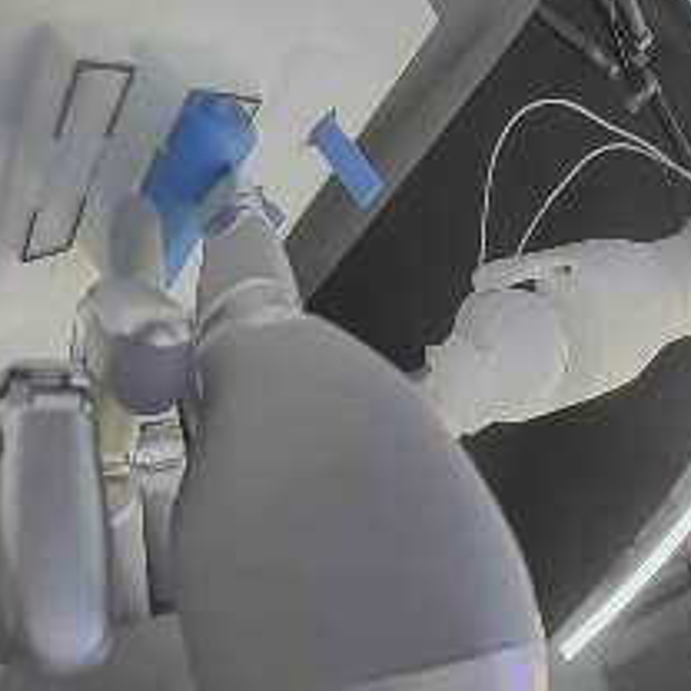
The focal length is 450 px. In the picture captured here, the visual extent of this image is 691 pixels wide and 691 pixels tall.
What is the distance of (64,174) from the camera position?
96mm

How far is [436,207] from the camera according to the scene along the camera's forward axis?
74.3 cm

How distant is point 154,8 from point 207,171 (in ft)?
0.133

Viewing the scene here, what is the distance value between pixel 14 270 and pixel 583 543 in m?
1.273

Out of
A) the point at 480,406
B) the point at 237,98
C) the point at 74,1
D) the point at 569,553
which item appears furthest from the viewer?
the point at 569,553

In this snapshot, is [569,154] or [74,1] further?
[569,154]

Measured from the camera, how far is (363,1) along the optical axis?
0.619ft

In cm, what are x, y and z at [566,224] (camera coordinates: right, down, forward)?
(37.6, -15.6, 71.6)

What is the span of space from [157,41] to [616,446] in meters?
1.160

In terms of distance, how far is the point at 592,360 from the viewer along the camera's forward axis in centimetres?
38.1

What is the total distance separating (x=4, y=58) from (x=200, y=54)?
0.067 metres

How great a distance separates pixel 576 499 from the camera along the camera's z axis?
1037mm

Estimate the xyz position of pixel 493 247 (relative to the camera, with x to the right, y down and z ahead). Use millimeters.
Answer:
(254, -129, 751)

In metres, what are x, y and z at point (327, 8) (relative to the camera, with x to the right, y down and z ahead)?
(-0.002, -0.111, 0.167)

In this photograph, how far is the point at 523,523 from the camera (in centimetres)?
106.7

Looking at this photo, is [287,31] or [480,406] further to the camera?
[480,406]

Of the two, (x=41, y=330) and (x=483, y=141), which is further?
(x=483, y=141)

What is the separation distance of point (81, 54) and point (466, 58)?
477 mm

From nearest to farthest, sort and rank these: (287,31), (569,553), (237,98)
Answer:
(237,98)
(287,31)
(569,553)

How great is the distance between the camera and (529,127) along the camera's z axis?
679mm

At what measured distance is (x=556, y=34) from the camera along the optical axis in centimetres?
61.7

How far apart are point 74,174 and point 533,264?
0.378 metres

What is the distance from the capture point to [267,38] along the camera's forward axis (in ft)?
0.490
